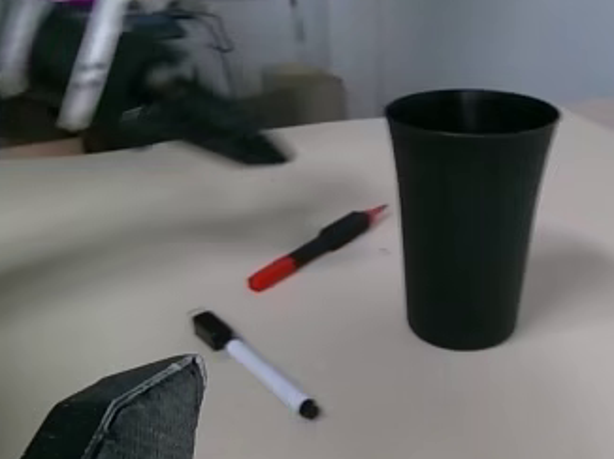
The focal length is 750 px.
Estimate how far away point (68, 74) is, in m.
0.39
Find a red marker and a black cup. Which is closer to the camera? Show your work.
Red marker: at (353, 224), depth ~ 49.9 cm
Black cup: at (451, 230), depth ~ 35.1 cm
Comparison: 35.1 < 49.9
Closer to the camera: black cup
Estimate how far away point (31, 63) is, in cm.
39.1
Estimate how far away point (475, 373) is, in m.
0.37
